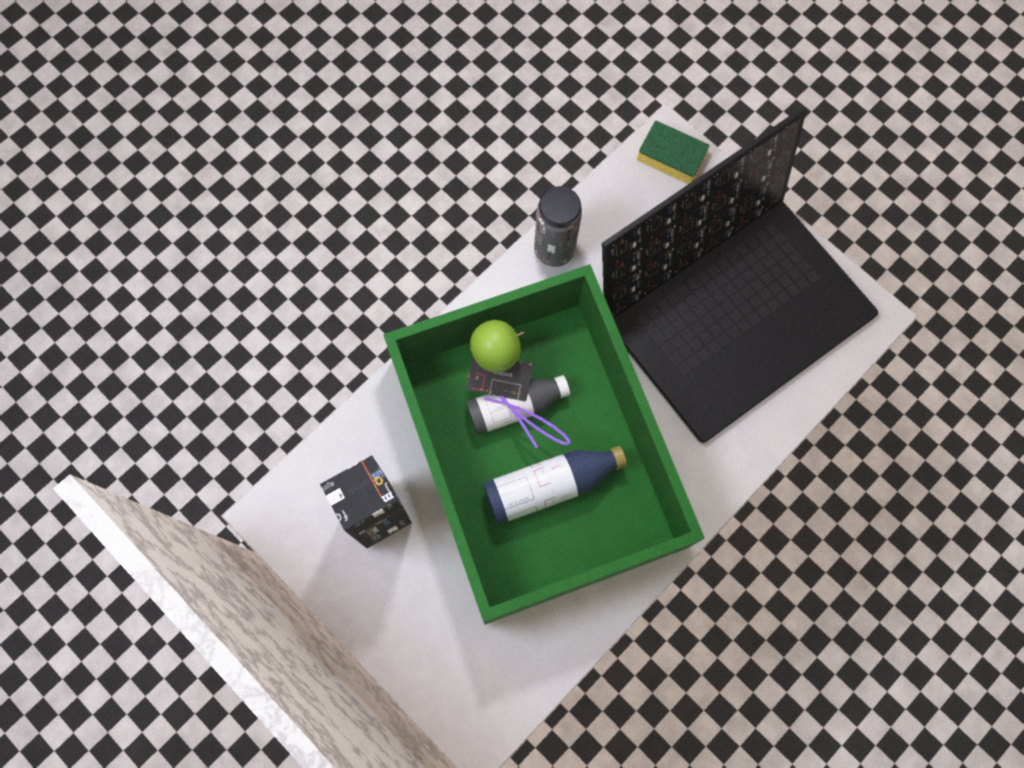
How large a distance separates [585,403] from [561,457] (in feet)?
0.359

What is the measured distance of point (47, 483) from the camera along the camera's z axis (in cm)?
205.0

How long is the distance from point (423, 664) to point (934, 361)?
1.416 meters

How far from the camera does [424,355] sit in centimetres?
140.2

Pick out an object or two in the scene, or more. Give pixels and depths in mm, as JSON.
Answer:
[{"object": "jar", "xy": [557, 226], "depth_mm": 1322}]

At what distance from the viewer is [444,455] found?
4.512ft

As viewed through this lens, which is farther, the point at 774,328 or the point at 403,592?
the point at 774,328

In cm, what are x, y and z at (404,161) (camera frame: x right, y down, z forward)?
(-25.2, -52.1, 226.3)

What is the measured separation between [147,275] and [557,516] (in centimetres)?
128.5

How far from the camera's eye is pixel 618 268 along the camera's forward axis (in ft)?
4.282

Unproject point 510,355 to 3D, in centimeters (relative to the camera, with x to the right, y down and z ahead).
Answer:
(-0.2, -3.8, 128.8)

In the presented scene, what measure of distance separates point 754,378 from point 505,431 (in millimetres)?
369

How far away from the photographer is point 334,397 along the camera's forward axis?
2107 mm

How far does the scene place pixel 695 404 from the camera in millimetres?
1390

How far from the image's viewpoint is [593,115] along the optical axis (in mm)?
2301

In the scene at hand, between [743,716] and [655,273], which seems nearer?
[655,273]

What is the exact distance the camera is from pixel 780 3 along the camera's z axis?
239.1 centimetres

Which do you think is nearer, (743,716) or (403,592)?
(403,592)
